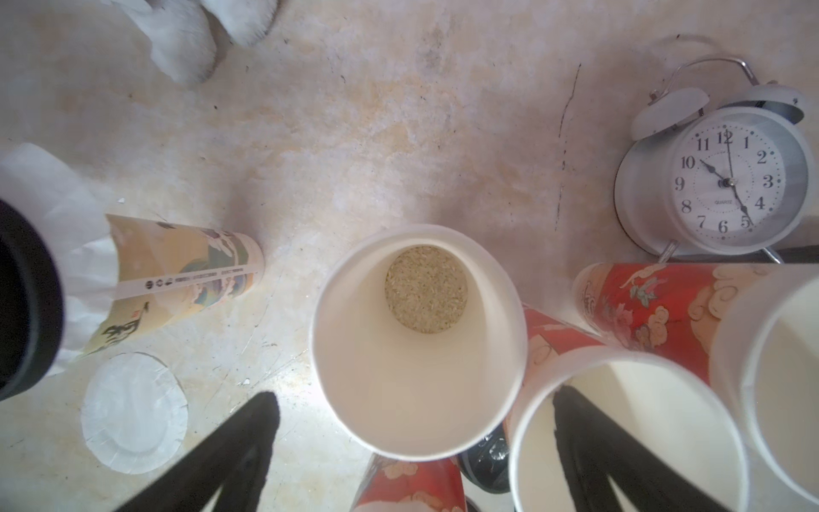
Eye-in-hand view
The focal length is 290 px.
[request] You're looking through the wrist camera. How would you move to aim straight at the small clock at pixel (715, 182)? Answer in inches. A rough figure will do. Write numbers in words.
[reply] Nine inches to the right and one inch up.
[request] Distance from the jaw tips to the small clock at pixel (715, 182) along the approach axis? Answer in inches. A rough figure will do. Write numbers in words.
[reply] Six inches.
